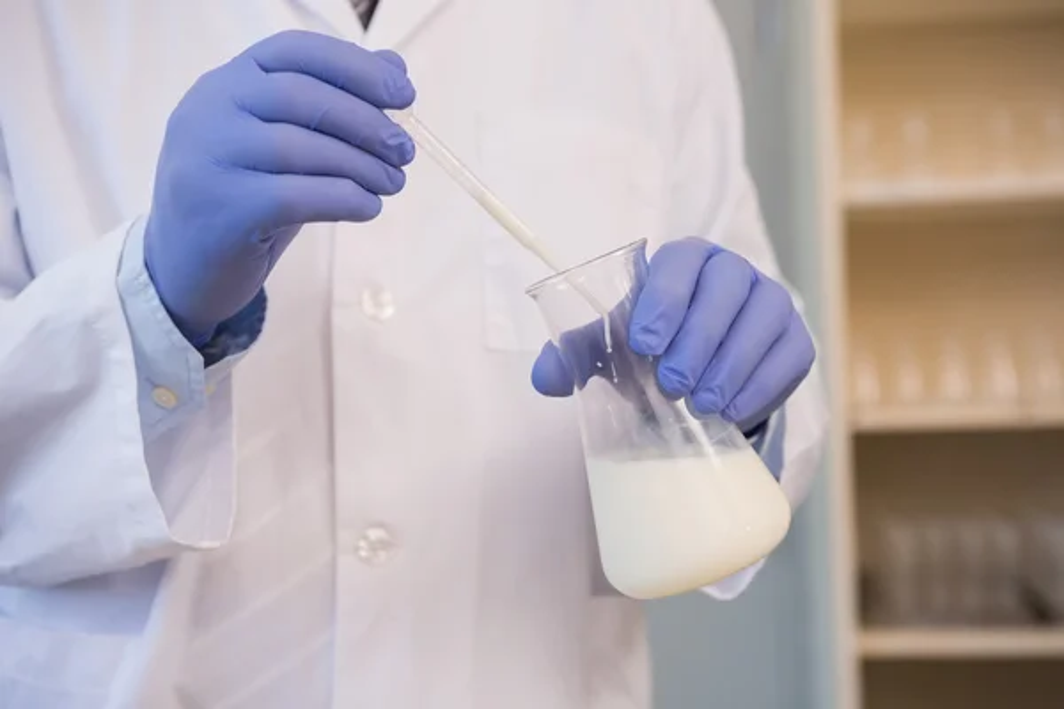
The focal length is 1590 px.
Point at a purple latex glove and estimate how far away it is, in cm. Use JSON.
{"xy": [270, 167], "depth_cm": 62.1}
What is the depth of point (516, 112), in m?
0.785
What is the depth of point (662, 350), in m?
0.640
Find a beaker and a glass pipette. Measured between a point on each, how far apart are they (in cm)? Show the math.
Beaker: pixel (653, 447), depth ~ 65.5 cm
Glass pipette: pixel (515, 229), depth ~ 64.6 cm
Offset across the image ~ 10.6 cm
Depth offset = 65.5 - 64.6 = 0.9 cm
Straight-line distance = sqrt(offset across the image**2 + depth offset**2) = sqrt(10.6**2 + 0.9**2) = 10.6 cm
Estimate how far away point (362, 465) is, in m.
0.728
